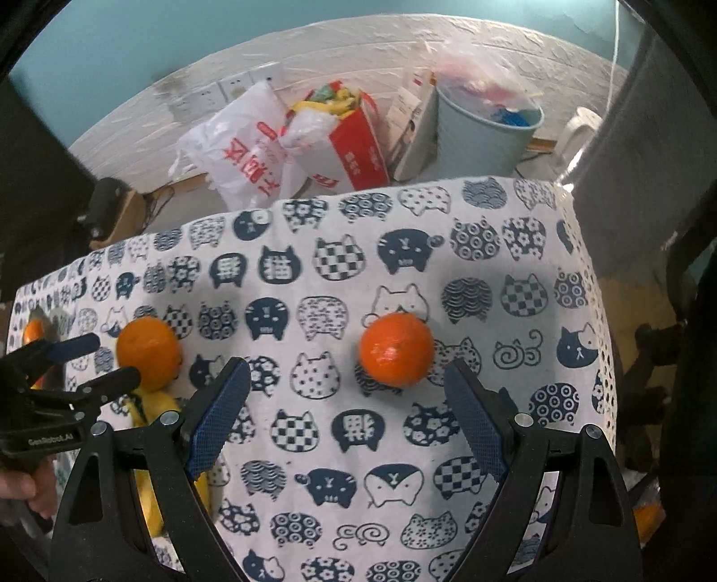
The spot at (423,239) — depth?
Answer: 19.5 centimetres
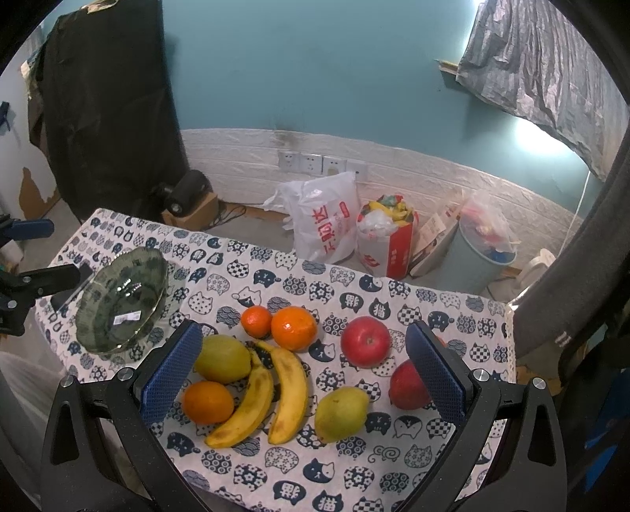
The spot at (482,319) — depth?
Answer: 32.8 centimetres
